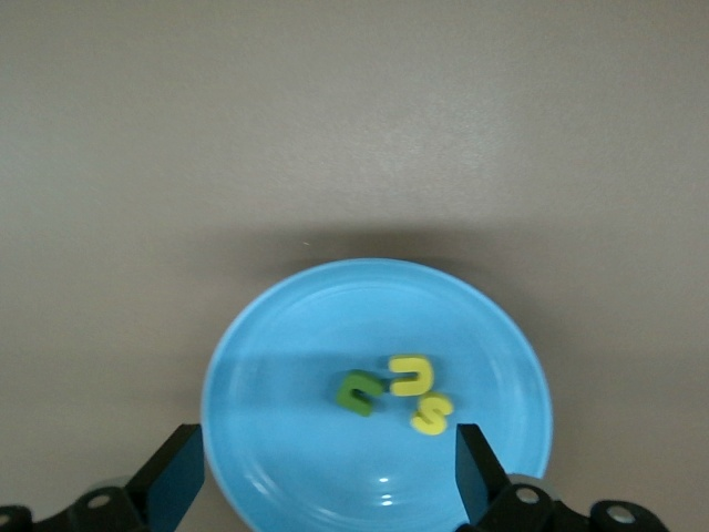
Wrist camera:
Using the gripper's own axes, the move from the fingertips to the blue plate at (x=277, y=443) is 3.9 cm to the left, 5.3 cm down and 9.4 cm forward.
